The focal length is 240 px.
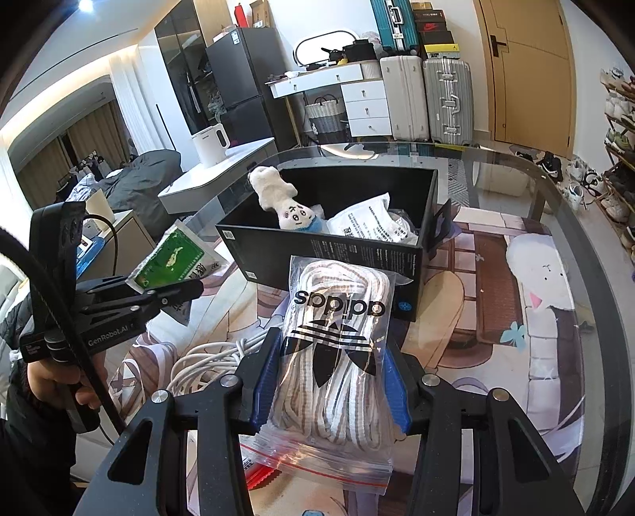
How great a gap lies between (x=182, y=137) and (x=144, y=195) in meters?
1.81

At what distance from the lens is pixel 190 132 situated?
7.669 feet

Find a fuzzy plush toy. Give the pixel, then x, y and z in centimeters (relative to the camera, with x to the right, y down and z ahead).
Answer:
(279, 199), at (-4.8, -7.3, 22.4)

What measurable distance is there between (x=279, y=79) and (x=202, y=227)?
2021 mm

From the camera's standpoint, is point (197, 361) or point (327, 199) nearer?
point (197, 361)

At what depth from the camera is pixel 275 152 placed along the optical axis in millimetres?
1277

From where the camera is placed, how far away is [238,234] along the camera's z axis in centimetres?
19.7

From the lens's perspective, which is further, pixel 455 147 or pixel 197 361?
pixel 455 147

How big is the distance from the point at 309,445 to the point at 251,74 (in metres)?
2.48

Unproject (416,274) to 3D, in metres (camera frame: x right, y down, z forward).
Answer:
(0.053, 0.000, 0.142)

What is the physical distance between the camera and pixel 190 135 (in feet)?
7.80

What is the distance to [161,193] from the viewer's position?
1165mm

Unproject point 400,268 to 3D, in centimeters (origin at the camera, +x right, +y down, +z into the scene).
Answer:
(4.3, -0.4, 14.4)

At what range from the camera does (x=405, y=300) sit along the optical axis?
0.537ft

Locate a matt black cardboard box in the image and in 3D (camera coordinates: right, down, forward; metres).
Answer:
[329,248], at (0.000, -0.017, 0.158)

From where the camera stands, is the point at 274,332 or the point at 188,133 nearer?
the point at 274,332

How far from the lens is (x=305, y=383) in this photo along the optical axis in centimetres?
10.2

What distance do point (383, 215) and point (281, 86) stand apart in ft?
7.14

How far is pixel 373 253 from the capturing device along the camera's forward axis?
14.5cm
